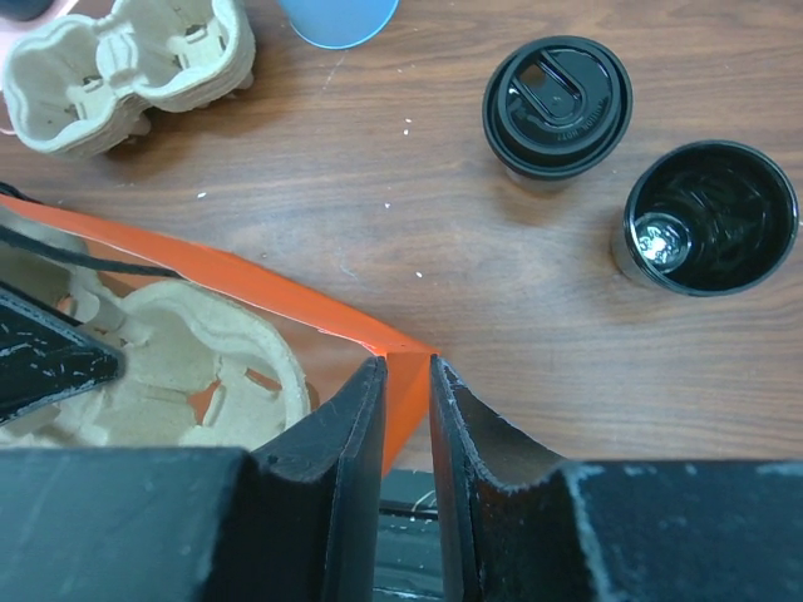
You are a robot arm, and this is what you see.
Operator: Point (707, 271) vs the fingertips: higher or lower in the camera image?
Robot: higher
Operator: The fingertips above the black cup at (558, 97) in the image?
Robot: no
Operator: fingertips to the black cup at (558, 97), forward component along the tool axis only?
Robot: 8.1 in
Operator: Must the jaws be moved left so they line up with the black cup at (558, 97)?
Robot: no
